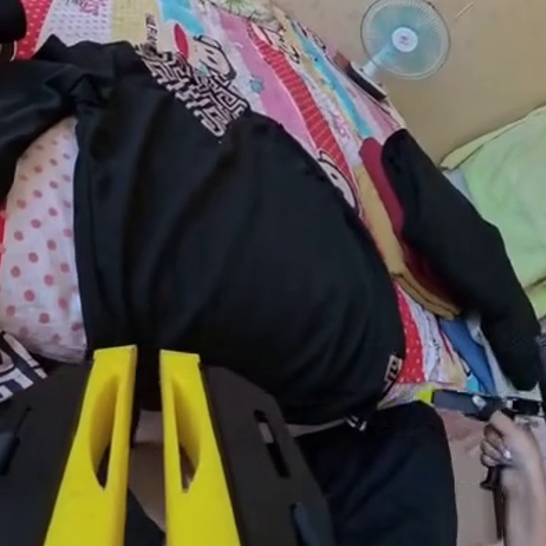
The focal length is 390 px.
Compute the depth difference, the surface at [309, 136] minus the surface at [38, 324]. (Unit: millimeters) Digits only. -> 674
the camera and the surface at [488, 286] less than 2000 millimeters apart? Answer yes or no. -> Yes.
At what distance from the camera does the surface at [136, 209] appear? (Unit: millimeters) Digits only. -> 401
